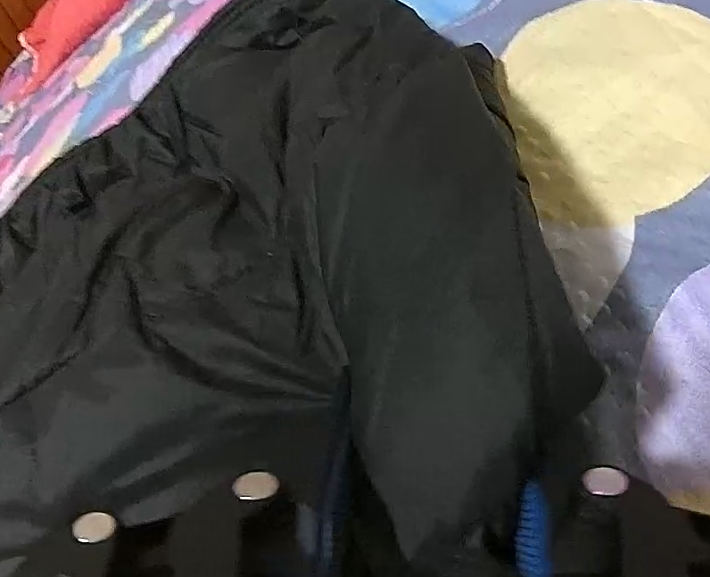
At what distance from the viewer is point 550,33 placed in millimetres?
190

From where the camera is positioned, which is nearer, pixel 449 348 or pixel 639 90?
pixel 449 348

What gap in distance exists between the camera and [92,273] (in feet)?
0.71

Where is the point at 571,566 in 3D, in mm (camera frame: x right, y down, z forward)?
(28, 39, 65)

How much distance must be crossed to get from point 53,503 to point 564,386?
0.17 meters

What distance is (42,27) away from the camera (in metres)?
1.27

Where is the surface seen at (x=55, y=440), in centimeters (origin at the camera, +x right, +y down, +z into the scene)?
(-10.8, 5.5, 17.0)

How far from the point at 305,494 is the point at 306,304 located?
88 millimetres

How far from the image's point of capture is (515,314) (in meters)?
0.10

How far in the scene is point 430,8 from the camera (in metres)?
0.25

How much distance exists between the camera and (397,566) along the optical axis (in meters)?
0.10

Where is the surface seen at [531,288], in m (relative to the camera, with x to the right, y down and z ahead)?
(0.035, 0.000, 0.104)

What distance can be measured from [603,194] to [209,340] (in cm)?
12.7

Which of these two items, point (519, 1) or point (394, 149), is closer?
point (394, 149)

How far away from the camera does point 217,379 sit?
160 millimetres

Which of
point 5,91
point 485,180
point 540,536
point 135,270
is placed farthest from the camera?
point 5,91

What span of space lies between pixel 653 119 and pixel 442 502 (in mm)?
128

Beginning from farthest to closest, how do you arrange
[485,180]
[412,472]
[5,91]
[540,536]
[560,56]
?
[5,91], [560,56], [485,180], [412,472], [540,536]

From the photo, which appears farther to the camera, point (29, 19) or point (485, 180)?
point (29, 19)

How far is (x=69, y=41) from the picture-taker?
1.09m

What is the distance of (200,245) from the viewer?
19.7cm

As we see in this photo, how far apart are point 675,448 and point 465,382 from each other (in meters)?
0.05

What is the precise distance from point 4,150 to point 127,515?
1015mm
